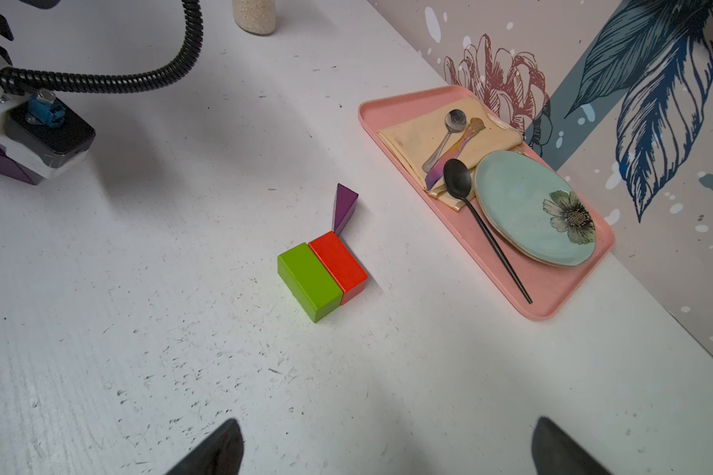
[request] So is the teal plate at (534, 209) left of the fingers, or right of them?
[reply] right
[request] the depth at the teal plate at (534, 209)?
[reply] 44.8 cm
[request] Ignoring left-right and up-down, how far ahead of the fingers along the gripper's pointing direction is the pink tray at (549, 283)?
[reply] 27.5 cm
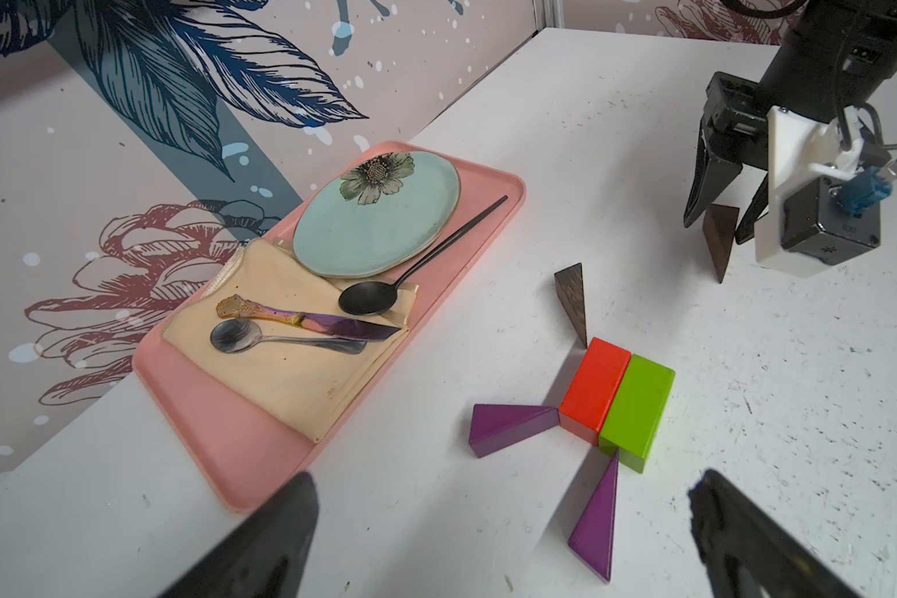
[request] So is the red block at (592, 392) left of the fingers, or right of them?
[reply] right
[request] the depth at the red block at (592, 392)?
[reply] 26.4 cm
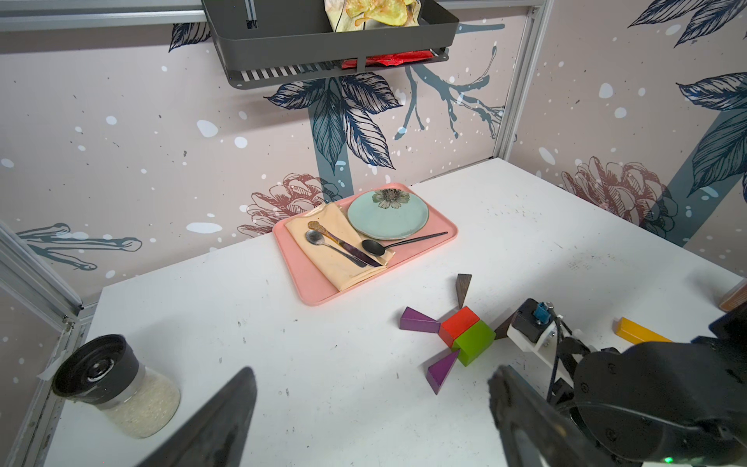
[request] So is the green block at (478, 336) left of the fingers, or right of them?
[reply] right
[request] the depth at the green block at (478, 336)?
[reply] 39.7 cm
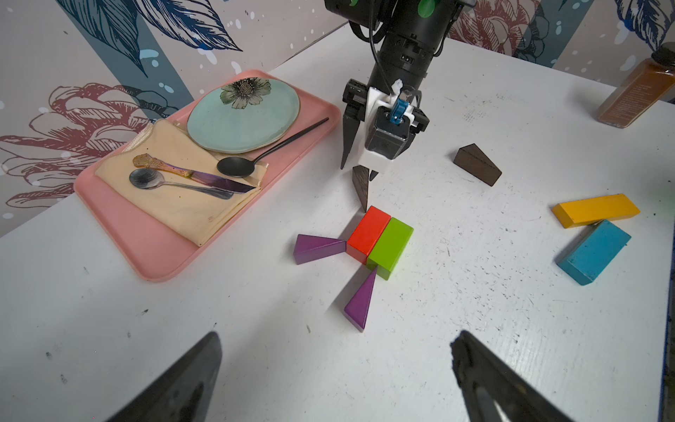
[request] So is the red block at (369, 230) left of the fingers, or right of them?
[reply] right
[request] the depth at the red block at (369, 230)?
[reply] 28.6 cm
